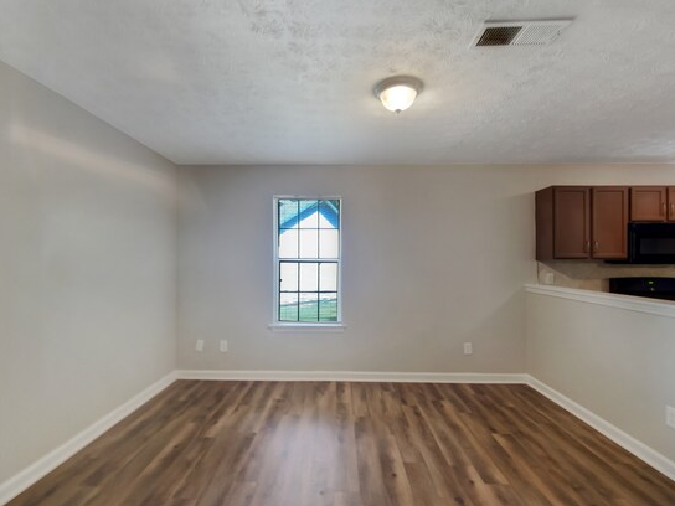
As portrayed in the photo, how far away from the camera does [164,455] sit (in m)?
2.25

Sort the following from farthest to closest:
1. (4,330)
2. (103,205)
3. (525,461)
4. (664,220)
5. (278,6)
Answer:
(664,220), (103,205), (525,461), (4,330), (278,6)

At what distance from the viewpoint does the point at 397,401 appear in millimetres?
3166

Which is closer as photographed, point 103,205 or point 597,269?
point 103,205

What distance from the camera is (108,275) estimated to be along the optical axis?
106 inches

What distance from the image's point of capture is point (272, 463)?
2.17 m

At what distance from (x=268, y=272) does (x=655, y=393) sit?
11.3ft

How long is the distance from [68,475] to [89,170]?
2.10 m

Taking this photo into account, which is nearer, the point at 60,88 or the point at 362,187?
the point at 60,88

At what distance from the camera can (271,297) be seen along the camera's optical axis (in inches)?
149

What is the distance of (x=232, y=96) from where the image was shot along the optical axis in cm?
222

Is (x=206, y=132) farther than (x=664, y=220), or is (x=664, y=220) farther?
(x=664, y=220)

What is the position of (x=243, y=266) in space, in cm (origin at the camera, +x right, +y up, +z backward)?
(-109, -16, -379)

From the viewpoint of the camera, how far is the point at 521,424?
8.95ft

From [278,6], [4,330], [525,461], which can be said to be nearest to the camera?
[278,6]

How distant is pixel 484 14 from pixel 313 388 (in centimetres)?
333

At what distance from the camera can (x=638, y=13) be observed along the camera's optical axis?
4.88ft

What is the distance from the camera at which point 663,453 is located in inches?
85.1

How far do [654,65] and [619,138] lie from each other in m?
1.34

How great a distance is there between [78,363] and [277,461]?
1.61 m

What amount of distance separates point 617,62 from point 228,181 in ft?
11.2

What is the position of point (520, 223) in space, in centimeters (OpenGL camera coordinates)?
(209, 33, -377)

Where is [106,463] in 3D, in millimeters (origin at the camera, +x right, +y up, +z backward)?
(-1555, -1416, -2159)
